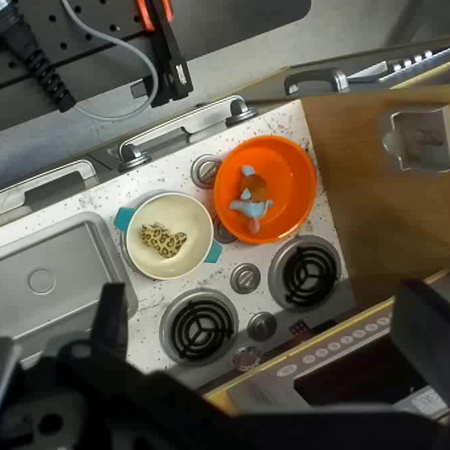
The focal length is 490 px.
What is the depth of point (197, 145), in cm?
73.9
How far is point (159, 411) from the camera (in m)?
0.087
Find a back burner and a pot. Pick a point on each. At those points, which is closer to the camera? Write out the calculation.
Back burner: pixel (198, 326), depth: about 82.2 cm
Pot: pixel (180, 211), depth: about 73.1 cm
Depths: 73.1 < 82.2
Closer to the camera: pot
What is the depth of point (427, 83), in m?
0.595
